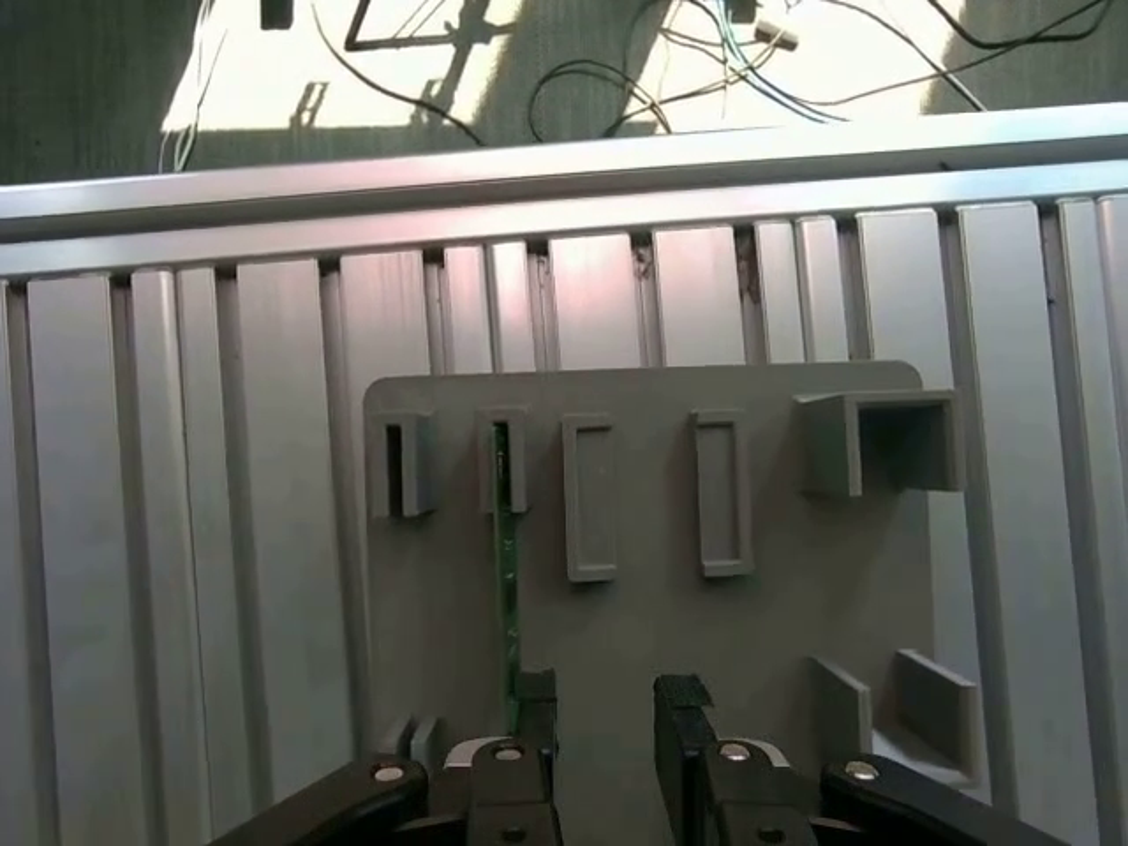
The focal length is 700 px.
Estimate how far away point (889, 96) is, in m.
1.129
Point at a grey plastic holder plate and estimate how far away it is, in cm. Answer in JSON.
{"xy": [679, 554], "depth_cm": 25.5}
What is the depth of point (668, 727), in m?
0.134
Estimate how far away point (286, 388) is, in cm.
26.3
